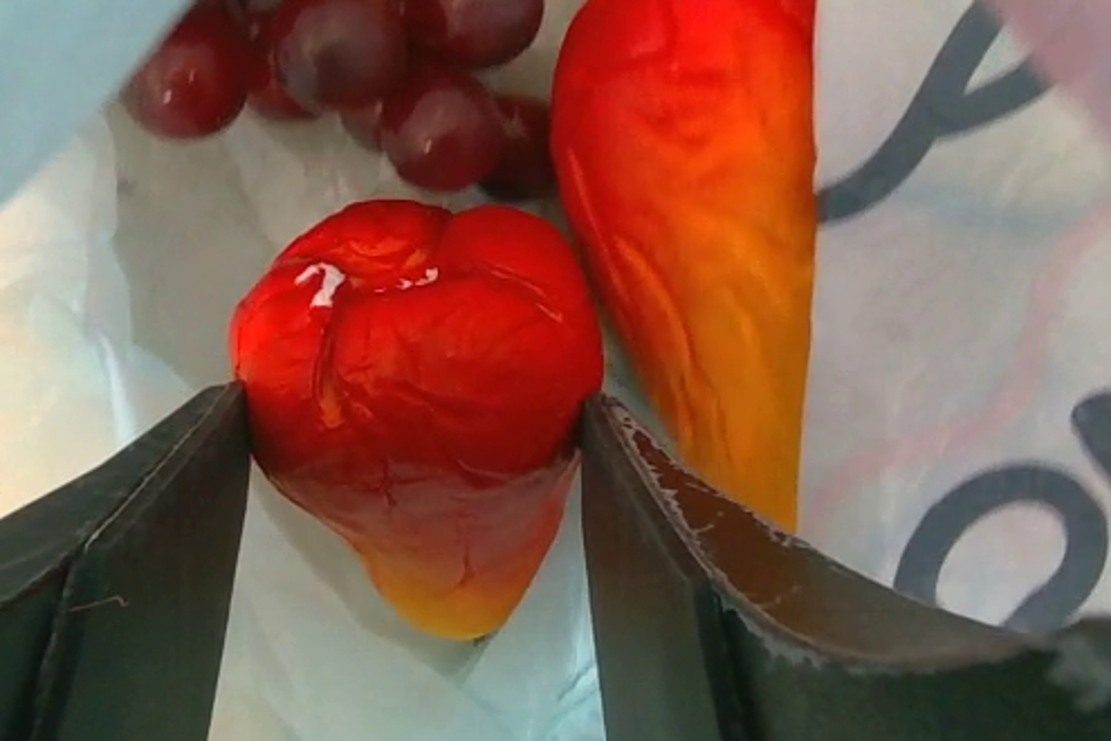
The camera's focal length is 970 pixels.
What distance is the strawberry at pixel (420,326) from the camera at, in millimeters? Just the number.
129
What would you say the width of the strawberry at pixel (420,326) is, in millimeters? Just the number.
52
